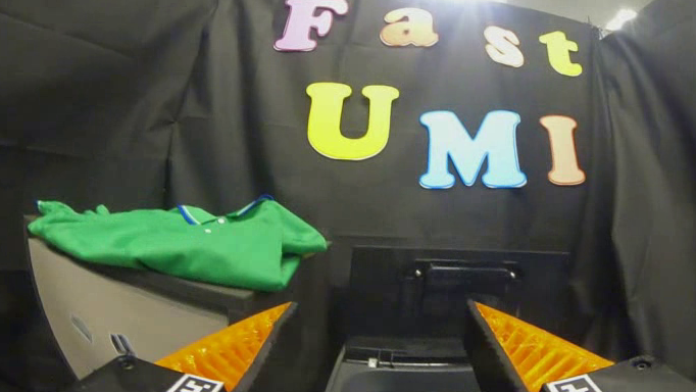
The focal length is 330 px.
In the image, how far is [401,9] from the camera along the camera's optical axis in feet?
3.637

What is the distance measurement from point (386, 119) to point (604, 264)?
1.034 meters

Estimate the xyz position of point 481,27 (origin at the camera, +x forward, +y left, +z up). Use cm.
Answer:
(106.2, -51.2, 76.7)

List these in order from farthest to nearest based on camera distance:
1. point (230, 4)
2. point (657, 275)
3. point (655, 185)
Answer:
point (230, 4), point (655, 185), point (657, 275)

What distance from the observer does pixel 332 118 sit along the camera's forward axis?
3.584 ft

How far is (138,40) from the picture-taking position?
746 millimetres

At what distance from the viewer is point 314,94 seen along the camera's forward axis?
109.2cm

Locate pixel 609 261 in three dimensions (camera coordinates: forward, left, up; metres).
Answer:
(0.859, -0.897, -0.295)

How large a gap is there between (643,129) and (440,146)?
78.8 cm

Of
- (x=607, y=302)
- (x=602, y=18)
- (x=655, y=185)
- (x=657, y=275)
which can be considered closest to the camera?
(x=657, y=275)

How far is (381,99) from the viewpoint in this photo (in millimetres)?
1097

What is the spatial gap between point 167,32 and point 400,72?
86.6cm

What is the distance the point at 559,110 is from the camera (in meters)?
1.000

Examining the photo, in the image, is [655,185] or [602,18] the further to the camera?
[602,18]

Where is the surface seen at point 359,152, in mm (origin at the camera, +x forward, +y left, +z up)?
(1087, -38, 165)

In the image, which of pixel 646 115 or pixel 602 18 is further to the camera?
pixel 602 18

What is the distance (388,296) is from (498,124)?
838 mm

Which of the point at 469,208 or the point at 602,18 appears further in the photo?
the point at 602,18

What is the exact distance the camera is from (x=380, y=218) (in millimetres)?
1054

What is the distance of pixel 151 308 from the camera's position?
0.215m

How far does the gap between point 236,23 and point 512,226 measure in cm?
132.3

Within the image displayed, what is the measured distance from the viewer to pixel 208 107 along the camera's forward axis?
1002mm

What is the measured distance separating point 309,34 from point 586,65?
114.5 cm
